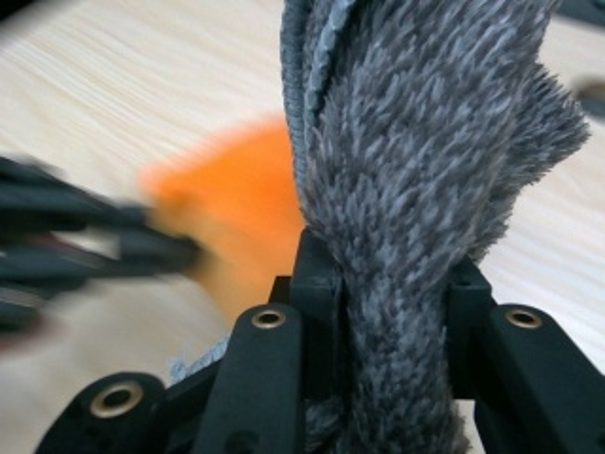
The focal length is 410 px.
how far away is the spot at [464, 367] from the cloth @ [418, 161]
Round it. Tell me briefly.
Around 4 cm, point to point.
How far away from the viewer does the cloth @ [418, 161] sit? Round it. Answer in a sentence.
It's 7 cm away.
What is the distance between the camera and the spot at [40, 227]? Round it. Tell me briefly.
Roughly 17 cm.
